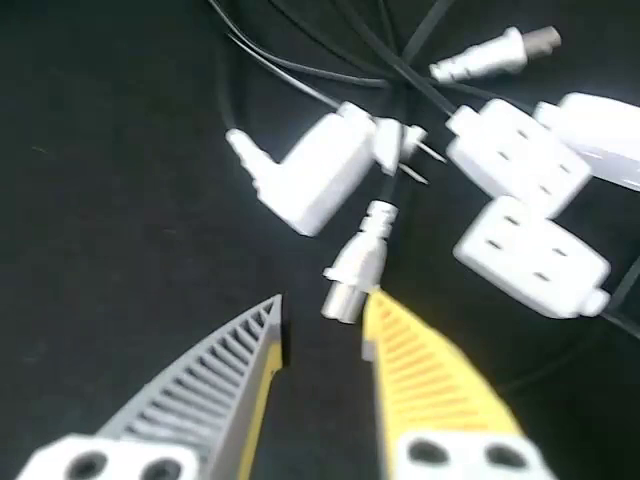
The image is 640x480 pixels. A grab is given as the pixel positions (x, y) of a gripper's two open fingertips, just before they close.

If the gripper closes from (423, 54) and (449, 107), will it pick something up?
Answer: No

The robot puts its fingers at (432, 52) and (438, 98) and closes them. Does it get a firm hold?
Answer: No

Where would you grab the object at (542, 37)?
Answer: [[485, 32], [499, 93]]

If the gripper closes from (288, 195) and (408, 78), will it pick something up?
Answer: No

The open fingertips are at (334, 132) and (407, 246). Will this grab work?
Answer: No

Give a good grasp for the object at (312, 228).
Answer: [[290, 136], [371, 211]]

